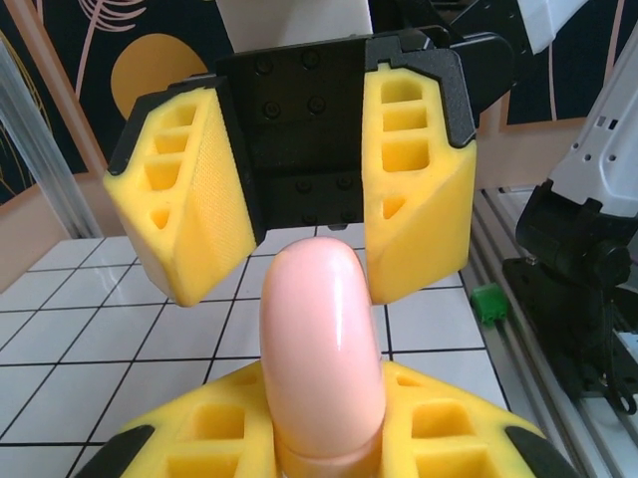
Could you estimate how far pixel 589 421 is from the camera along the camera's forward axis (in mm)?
335

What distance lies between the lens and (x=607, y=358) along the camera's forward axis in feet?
1.190

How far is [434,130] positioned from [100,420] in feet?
1.470

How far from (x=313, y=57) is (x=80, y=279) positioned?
0.637 m

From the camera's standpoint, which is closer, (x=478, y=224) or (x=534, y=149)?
(x=478, y=224)

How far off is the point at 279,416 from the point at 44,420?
0.472 m

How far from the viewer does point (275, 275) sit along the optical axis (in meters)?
0.070

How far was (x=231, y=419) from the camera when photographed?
0.070 meters

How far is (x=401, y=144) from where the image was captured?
92 millimetres

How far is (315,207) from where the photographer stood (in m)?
0.159

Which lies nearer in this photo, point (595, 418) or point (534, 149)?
point (595, 418)

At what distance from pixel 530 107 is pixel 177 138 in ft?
2.162

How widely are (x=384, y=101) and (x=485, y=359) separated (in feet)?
1.200

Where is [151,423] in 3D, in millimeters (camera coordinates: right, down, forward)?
(-27, 30, 64)

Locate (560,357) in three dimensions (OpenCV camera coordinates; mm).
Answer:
(238, 113, 382)

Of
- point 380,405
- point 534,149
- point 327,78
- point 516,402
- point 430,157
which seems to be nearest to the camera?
point 380,405

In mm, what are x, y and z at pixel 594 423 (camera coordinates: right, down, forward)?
(236, 155, 332)

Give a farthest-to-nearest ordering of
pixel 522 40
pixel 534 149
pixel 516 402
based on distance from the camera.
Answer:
pixel 534 149 → pixel 516 402 → pixel 522 40

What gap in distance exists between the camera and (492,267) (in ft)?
1.707

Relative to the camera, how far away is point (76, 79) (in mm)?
647

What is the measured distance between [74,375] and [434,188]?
513 mm

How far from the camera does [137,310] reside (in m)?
0.542

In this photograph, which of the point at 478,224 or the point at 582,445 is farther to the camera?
the point at 478,224
